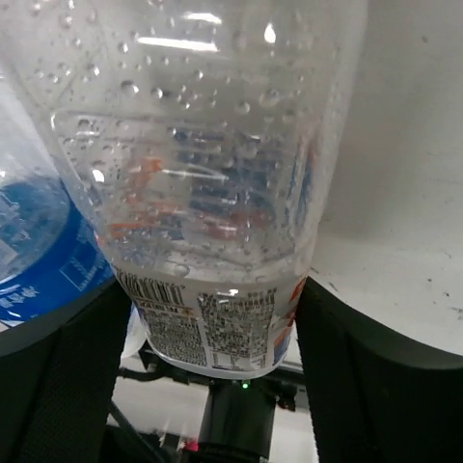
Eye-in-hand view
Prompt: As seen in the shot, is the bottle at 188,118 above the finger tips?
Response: Yes.

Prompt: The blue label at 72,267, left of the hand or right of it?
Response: Left, judging by the image.

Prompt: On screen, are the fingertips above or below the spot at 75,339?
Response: In the shot, the fingertips are above the spot at 75,339.

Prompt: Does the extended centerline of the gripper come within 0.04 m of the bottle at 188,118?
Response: no

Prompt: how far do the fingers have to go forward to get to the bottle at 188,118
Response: About 17 mm, forward only.

